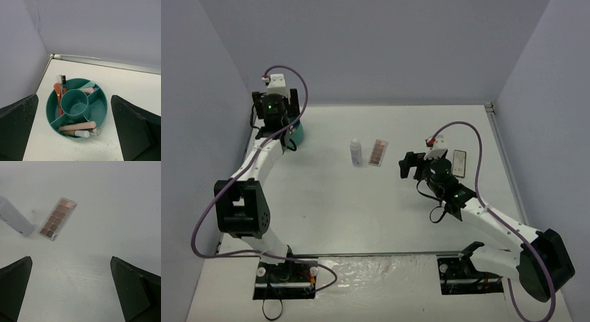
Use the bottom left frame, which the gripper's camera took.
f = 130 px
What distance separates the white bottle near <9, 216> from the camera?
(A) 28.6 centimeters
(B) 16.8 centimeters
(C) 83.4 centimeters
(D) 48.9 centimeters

(A)

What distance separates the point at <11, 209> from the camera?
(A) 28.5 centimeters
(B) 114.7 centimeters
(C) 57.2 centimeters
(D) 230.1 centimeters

(A)

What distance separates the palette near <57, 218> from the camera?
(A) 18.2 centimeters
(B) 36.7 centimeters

(B)

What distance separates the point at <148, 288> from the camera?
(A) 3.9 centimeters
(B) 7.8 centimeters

(B)

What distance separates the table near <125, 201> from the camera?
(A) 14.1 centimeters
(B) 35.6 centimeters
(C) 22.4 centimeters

(B)

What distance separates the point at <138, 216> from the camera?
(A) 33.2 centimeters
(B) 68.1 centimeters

(A)

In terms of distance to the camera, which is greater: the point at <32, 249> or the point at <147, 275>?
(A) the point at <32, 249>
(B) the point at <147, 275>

(A)

